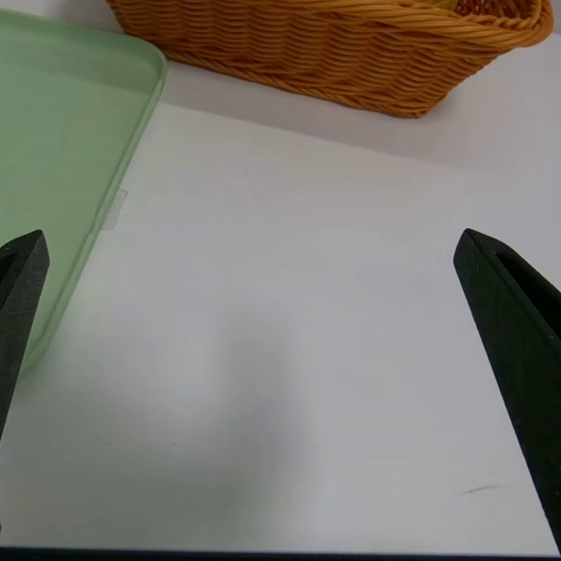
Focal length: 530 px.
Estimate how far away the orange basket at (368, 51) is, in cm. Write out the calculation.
Physical span ≈ 23.0 cm
Edge pixels: (155, 44), (532, 44)
Span in pixels = 532 − 155 = 377 px
Depth = focal length × physical span ÷ span in pixels = 530 × 23.0 ÷ 377 = 32.3 cm
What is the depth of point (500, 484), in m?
0.228
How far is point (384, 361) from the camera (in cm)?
25.8
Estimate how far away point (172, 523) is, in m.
0.207
